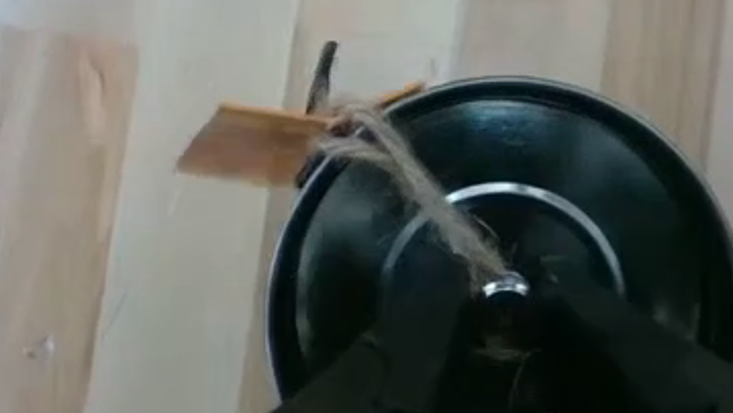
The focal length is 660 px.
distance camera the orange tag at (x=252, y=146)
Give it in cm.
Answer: 19.4 cm
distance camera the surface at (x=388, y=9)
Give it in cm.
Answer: 18.7 cm
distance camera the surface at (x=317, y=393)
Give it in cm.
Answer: 6.5 cm
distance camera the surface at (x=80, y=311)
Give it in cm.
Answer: 20.2 cm
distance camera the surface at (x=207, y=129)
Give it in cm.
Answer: 19.5 cm
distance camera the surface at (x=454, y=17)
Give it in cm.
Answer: 18.6 cm
